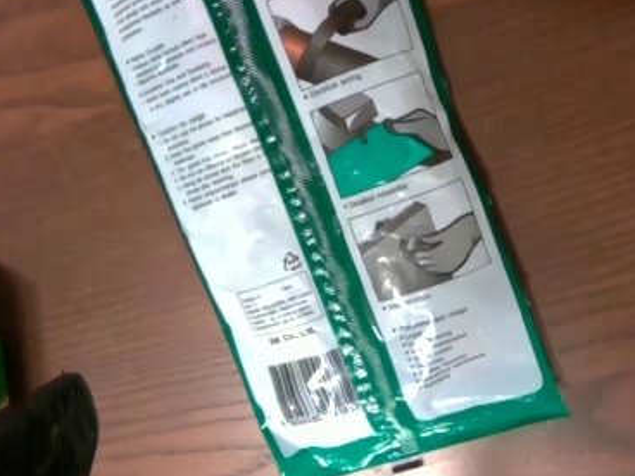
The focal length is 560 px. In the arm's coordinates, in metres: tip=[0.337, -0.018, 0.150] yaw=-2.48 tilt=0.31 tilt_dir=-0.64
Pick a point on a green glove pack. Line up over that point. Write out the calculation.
Green glove pack: pixel (318, 176)
Going straight down, the gripper lands at: (393, 246)
Offset right in the image ≈ -0.031 m
Offset up in the image ≈ 0.029 m
Image right, in the arm's axes = (cos(yaw), sin(yaw)) = (cos(-2.48), sin(-2.48)) = (-0.789, -0.614)
Image up, in the arm's axes = (-sin(yaw), cos(yaw)) = (0.614, -0.789)
Move = offset right · image right + offset up · image up = -0.031 · (-0.789, -0.614) + 0.029 · (0.614, -0.789) = (0.042, -0.004) m
New position = tip + move = (0.337, -0.018) + (0.042, -0.004) = (0.379, -0.022) m
Distance to move = √(0.042² + (-0.004)²) = 0.042 m
Lined up before moving (within 0.02 m)? 0.042 ≥ 0.02, so no
